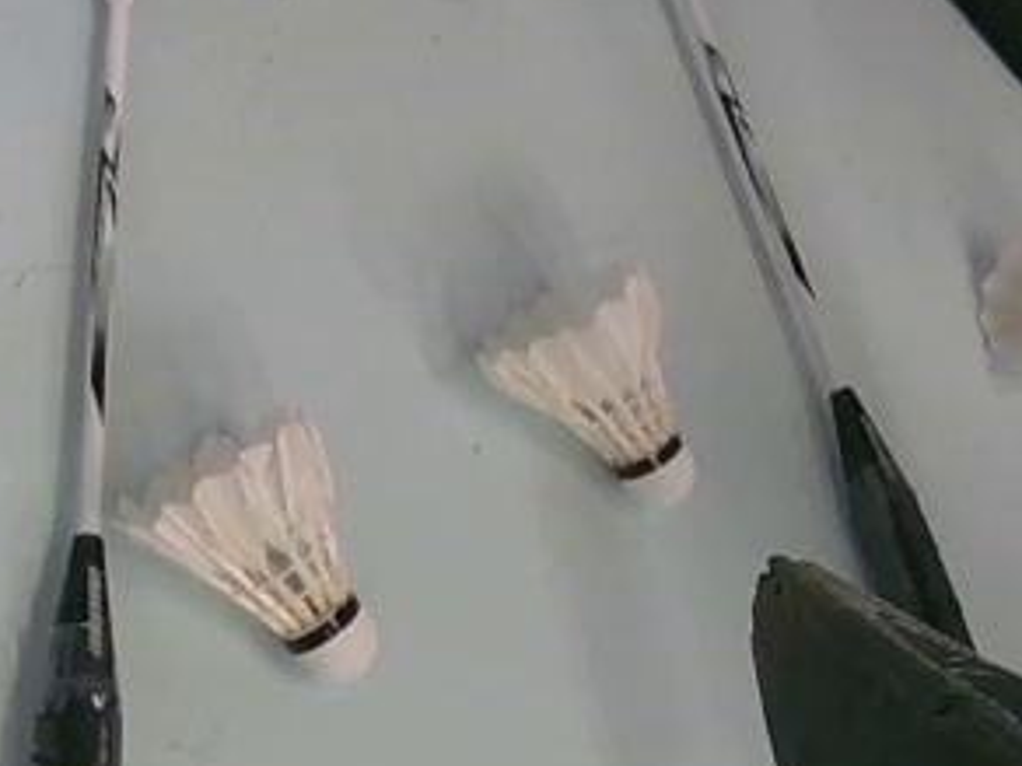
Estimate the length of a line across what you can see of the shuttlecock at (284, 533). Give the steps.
True span ≈ 4.7 cm
Edges: (233, 601), (331, 473)
Span in pixels = √((331 - 233)² + (601 - 473)²) = 161 px
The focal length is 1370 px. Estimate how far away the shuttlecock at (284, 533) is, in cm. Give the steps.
Depth = focal length × true span / span in pixels = 1370 × 4.7 / 161 = 40.0 cm
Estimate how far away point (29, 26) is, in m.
0.466
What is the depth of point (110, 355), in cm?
43.9
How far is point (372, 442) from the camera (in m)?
0.461
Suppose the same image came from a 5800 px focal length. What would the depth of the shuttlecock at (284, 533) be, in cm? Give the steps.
Depth = focal length × true span / span in pixels = 5800 × 4.7 / 161 = 169.3 cm
